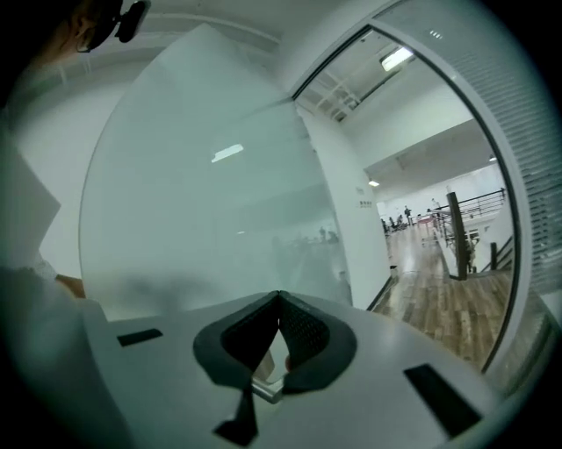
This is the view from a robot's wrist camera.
Depth estimate for the point at 345,122, please.
Answer:
6.8 ft
How far into the scene is the point at 373,117, counting from the camera?
Answer:
5.3 ft
How far does the point at 336,114 sit from the point at 320,122?
Answer:
2.5 ft
In three-dimensional space, how far apart are the point at 342,184 and the point at 388,138?
Answer:
4.5 ft
Depth ordering question: the point at 351,217 in front of the point at 320,122 relative to the camera?
Answer:
yes
